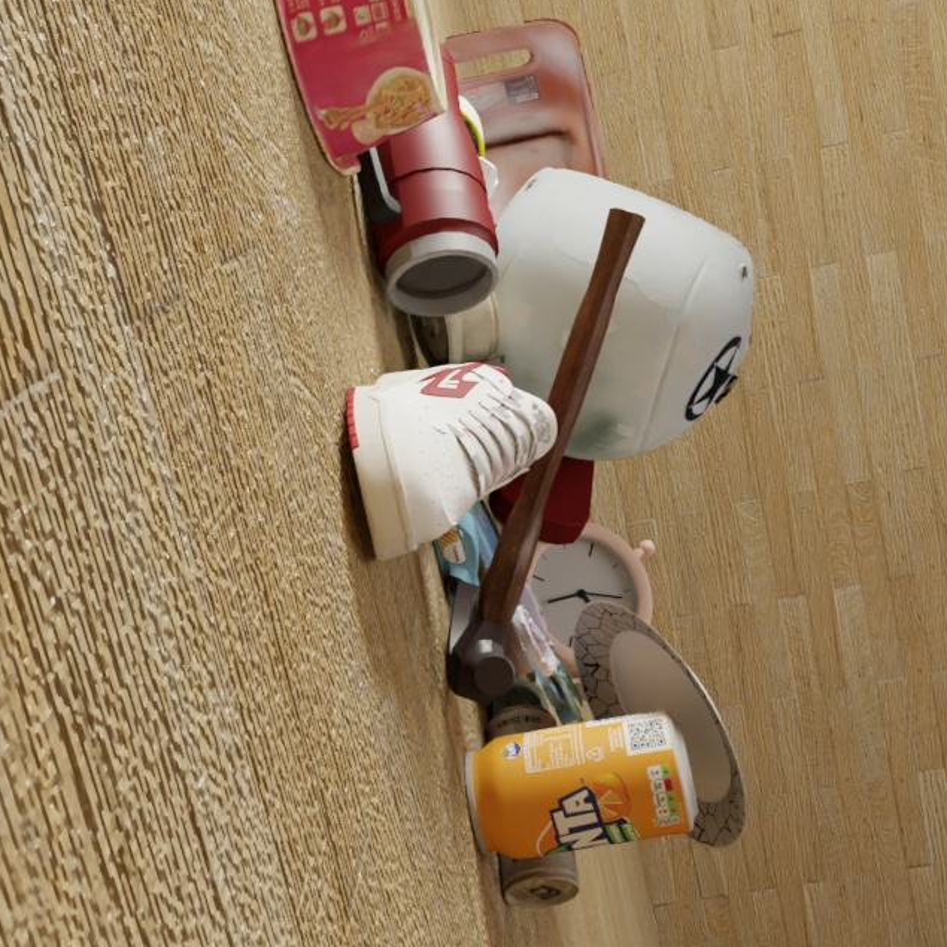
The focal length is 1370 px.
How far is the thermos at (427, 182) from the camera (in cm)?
96.0
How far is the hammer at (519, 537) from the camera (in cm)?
87.2
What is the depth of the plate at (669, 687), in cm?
95.4
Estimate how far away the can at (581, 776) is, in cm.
89.9
